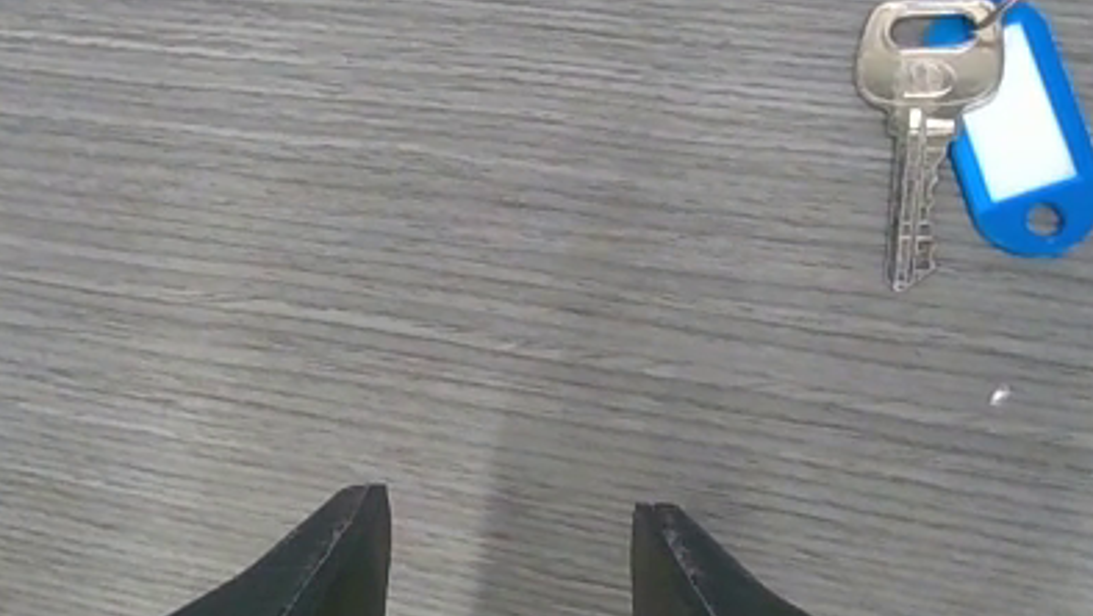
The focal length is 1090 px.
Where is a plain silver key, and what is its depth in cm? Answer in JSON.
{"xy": [922, 84], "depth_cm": 19.4}
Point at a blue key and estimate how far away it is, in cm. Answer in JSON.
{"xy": [1022, 154], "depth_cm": 18.8}
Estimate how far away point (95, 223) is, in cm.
23.1
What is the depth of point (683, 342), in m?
0.20
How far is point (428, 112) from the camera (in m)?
0.22
